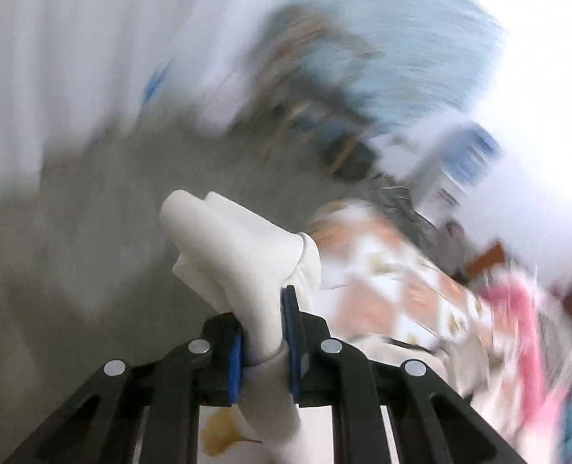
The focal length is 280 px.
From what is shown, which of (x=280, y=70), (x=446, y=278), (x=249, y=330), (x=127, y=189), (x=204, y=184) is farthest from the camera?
(x=280, y=70)

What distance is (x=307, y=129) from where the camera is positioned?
177.4 centimetres

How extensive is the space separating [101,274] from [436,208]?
188.7 cm

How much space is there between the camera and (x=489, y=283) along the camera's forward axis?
640 millimetres

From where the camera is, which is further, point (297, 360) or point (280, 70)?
point (280, 70)

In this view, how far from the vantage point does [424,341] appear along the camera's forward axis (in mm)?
363

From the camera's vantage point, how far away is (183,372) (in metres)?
0.065

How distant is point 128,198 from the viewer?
85.8 centimetres

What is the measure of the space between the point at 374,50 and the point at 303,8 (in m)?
0.506

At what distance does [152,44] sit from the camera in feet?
3.163

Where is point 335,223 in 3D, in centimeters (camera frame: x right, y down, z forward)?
(7.8, -1.3, 43.0)

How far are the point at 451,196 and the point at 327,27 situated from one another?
1277mm

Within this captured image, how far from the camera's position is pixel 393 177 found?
188.3 cm

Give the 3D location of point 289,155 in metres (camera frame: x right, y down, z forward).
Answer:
(0.023, -0.419, 1.482)

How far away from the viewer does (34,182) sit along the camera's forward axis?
26.91 inches

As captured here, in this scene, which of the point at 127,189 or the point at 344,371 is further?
the point at 127,189

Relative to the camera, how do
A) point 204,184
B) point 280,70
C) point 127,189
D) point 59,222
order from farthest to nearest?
1. point 280,70
2. point 204,184
3. point 127,189
4. point 59,222

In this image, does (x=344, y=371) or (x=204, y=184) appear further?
(x=204, y=184)

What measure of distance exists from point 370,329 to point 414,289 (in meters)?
0.148

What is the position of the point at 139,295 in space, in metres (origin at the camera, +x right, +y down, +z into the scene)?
(-0.412, 0.182, 0.692)

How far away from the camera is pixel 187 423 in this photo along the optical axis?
4.8 centimetres

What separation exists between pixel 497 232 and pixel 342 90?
155.8 cm

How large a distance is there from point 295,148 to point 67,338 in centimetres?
144.9
